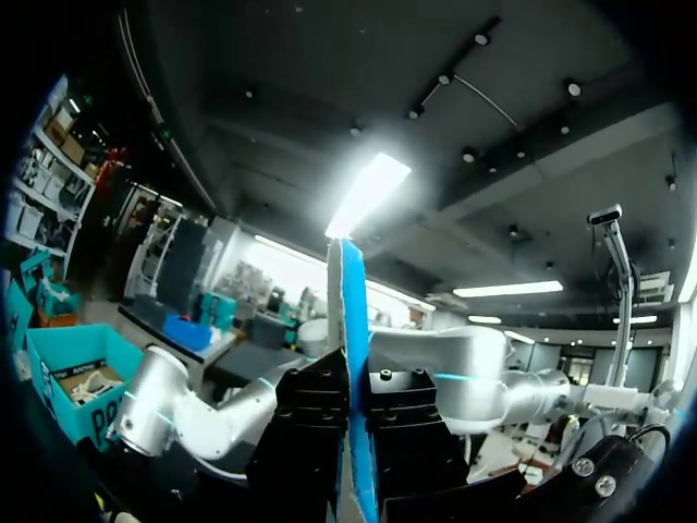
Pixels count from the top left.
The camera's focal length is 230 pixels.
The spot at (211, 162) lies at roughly 3.21 m from the camera.
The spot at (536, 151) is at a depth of 1.25 m.
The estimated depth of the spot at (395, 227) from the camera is 3.57 m.
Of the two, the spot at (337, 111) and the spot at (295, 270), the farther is the spot at (295, 270).
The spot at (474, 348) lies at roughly 0.31 m from the camera.
